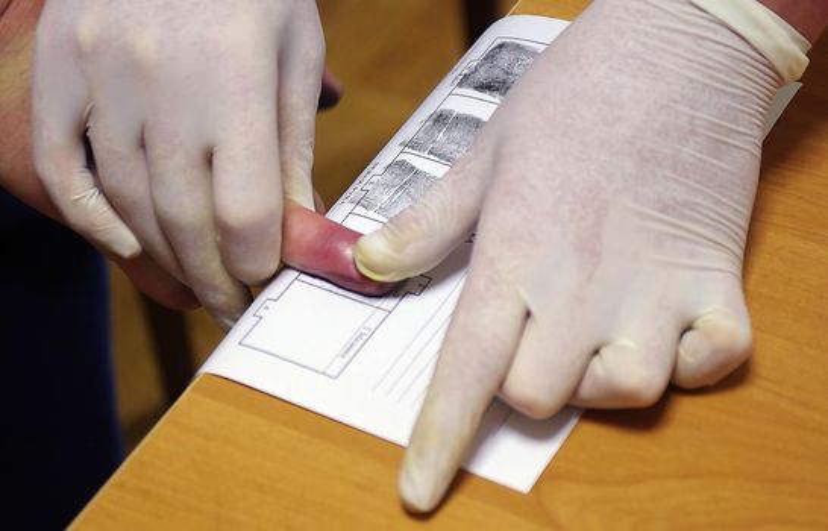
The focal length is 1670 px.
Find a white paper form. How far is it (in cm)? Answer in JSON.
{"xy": [416, 316], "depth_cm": 64.2}
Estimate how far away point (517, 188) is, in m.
0.623
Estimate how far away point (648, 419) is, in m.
0.606
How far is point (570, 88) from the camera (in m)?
0.640
